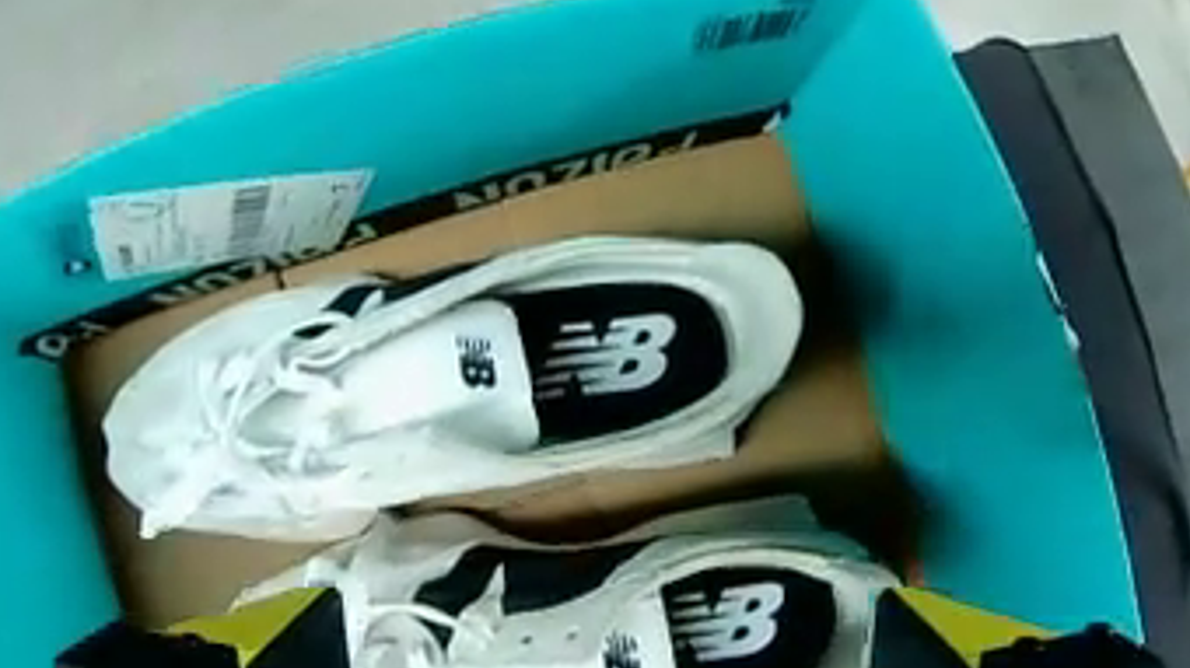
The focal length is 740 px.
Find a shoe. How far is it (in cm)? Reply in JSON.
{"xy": [306, 410], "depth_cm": 24.0}
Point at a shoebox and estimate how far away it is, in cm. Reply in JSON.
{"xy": [782, 106], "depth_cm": 32.2}
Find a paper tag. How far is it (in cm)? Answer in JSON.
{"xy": [183, 229], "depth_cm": 24.3}
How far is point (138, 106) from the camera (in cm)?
115.5
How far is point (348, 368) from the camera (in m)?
0.242
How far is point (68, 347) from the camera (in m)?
0.308
